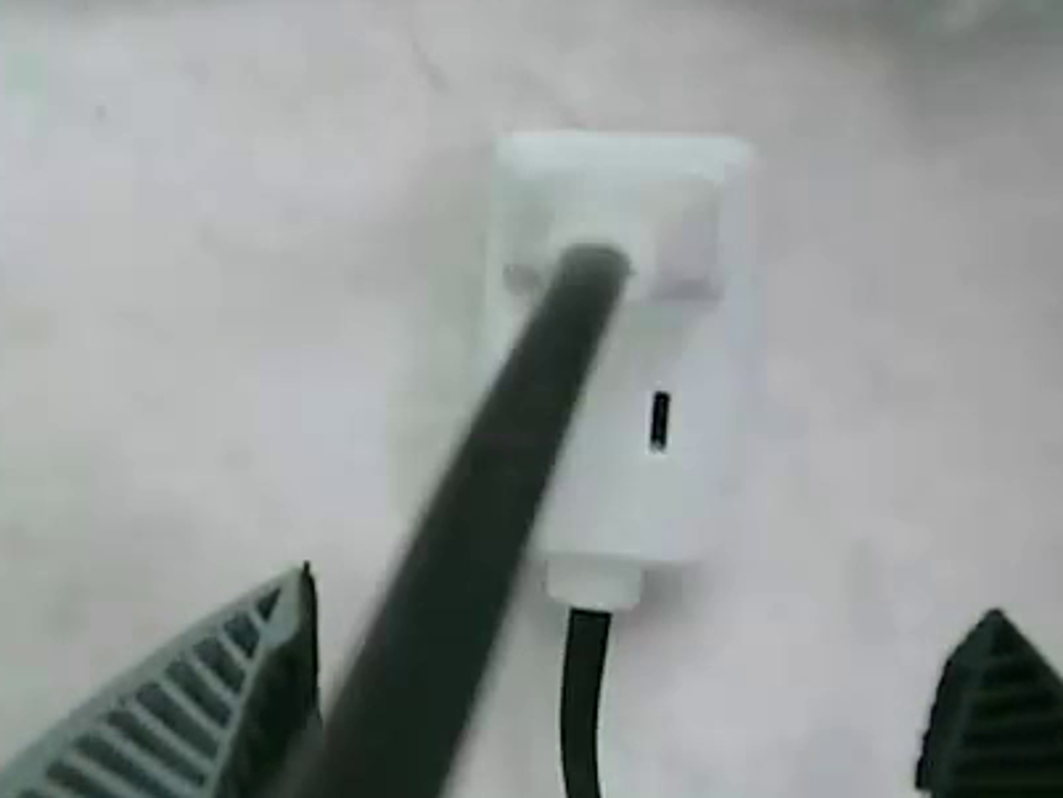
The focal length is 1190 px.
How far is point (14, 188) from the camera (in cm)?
16.5
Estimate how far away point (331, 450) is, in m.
0.162
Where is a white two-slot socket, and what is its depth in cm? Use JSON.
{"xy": [646, 455], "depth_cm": 15.1}
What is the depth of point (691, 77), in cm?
14.6
